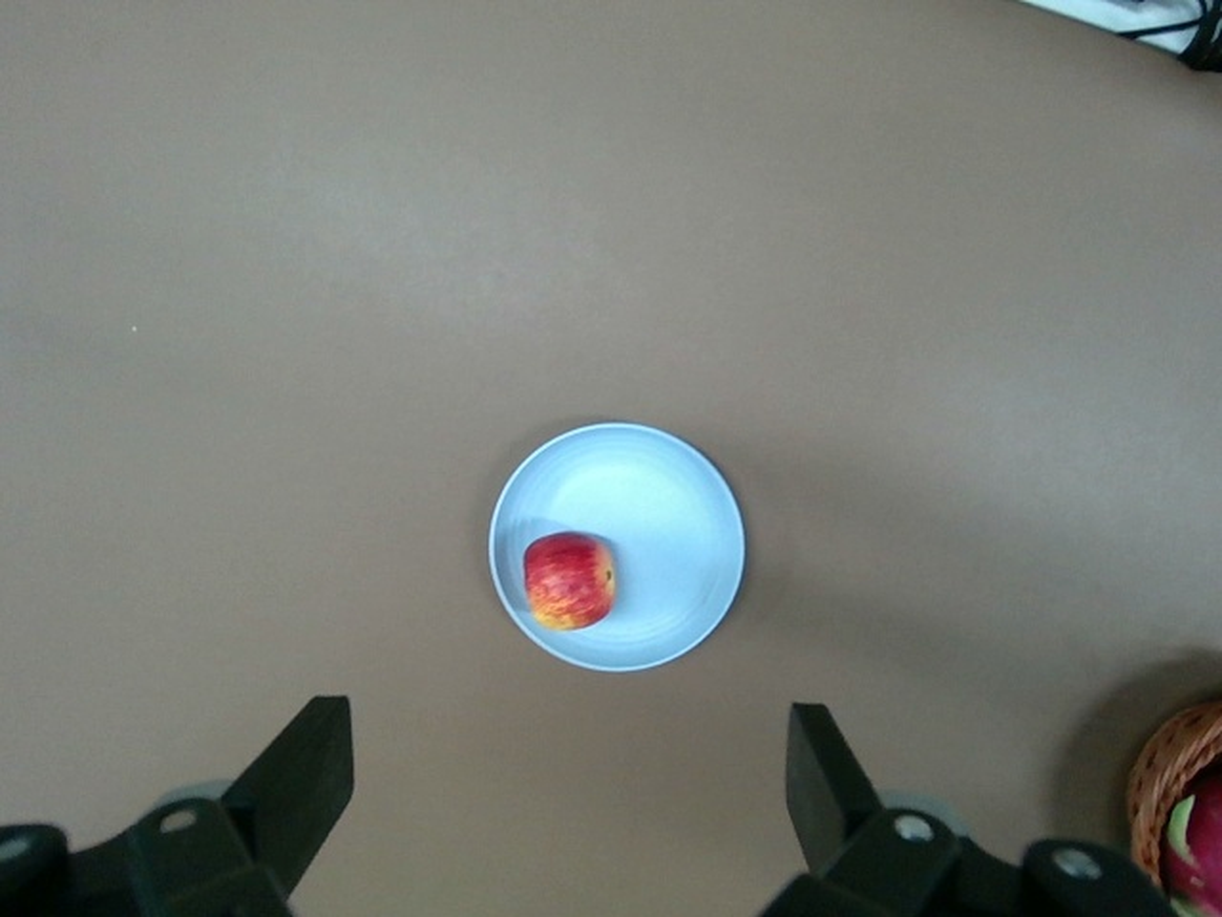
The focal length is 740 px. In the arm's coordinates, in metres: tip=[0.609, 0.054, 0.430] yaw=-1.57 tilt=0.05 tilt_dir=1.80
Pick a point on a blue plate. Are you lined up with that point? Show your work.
Blue plate: at (631, 486)
Spot straight below the gripper: (630, 490)
Offset right in the image ≈ 0.001 m
Offset up in the image ≈ 0.004 m
Image right, in the arm's axes = (cos(yaw), sin(yaw)) = (cos(-1.57), sin(-1.57)) = (0.001, -1.000)
Image up, in the arm's axes = (-sin(yaw), cos(yaw)) = (1.000, 0.001)
Move = offset right × image right + offset up × image up = 0.001 × (0.001, -1.000) + 0.004 × (1.000, 0.001) = (0.004, -0.001) m
Target = tip + move = (0.609, 0.054) + (0.004, -0.001) = (0.613, 0.053) m
Length of the move = √(0.004² + (-0.001)²) = 0.004 m
Lined up (within 0.02 m)? 0.004 < 0.02, so yes
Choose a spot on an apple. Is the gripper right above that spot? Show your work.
Apple: at (569, 568)
Spot straight below the gripper: (630, 490)
Offset right in the image ≈ -0.043 m
Offset up in the image ≈ -0.049 m
Image right, in the arm's axes = (cos(yaw), sin(yaw)) = (cos(-1.57), sin(-1.57)) = (0.001, -1.000)
Image up, in the arm's axes = (-sin(yaw), cos(yaw)) = (1.000, 0.001)
Move = offset right × image right + offset up × image up = -0.043 × (0.001, -1.000) + (-0.049) × (1.000, 0.001) = (-0.049, 0.043) m
Target = tip + move = (0.609, 0.054) + (-0.049, 0.043) = (0.560, 0.097) m
Length of the move = √((-0.049)² + 0.043²) = 0.065 m
Lined up (within 0.02 m)? 0.065 ≥ 0.02, so no
